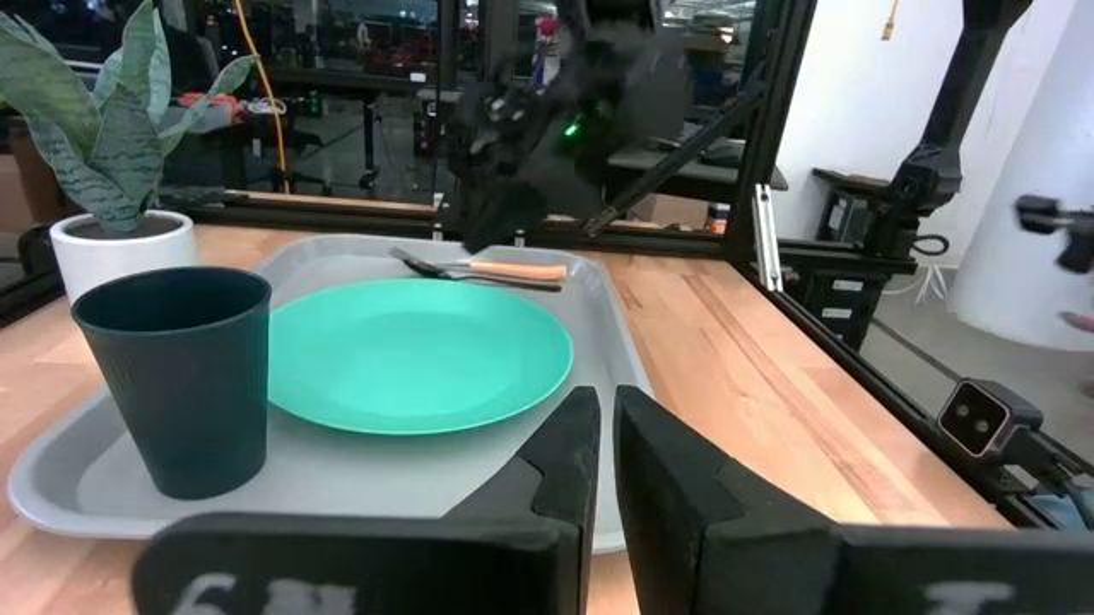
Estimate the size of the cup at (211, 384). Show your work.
Physical size ≈ 12.2 cm
Endpoints: (156, 271), (255, 474)
Apparent size = √((255 - 156)² + (474 - 271)²) = 226 px
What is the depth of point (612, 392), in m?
0.441
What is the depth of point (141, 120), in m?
0.400
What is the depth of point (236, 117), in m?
2.039
